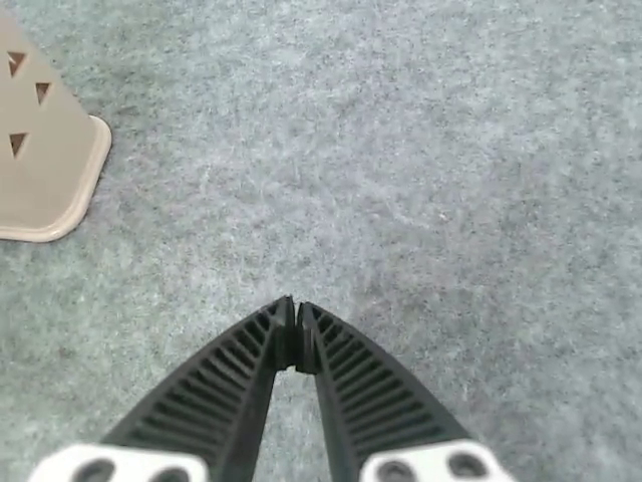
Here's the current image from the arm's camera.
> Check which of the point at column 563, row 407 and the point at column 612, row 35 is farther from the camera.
The point at column 612, row 35
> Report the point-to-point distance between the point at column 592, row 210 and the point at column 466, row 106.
Approximately 0.074 meters
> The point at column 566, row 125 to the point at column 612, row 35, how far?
Approximately 0.066 meters
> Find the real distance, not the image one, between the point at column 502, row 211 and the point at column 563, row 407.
Approximately 0.079 meters
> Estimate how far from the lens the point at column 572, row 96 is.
Approximately 0.218 meters
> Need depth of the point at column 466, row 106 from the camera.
Approximately 0.223 meters
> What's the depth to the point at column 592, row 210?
Approximately 0.192 meters
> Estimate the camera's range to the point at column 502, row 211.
Approximately 0.196 meters
